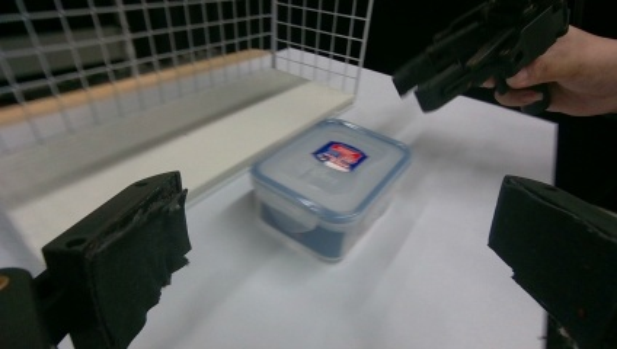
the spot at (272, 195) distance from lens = 21.9 centimetres
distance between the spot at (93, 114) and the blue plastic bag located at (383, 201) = No blue plastic bag visible
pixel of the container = (332, 181)
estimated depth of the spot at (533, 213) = 7.6 centimetres
